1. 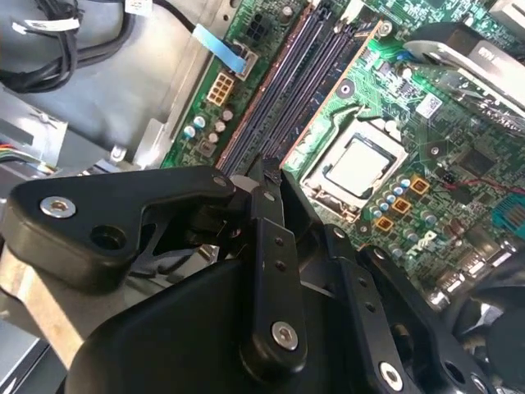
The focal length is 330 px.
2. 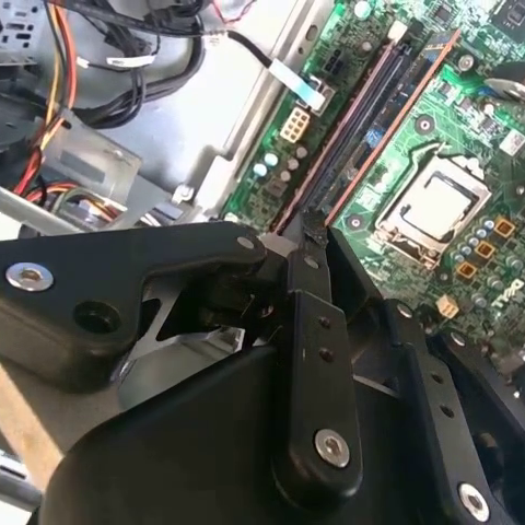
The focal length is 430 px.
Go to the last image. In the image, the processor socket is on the right.
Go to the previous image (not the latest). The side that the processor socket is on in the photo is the right.
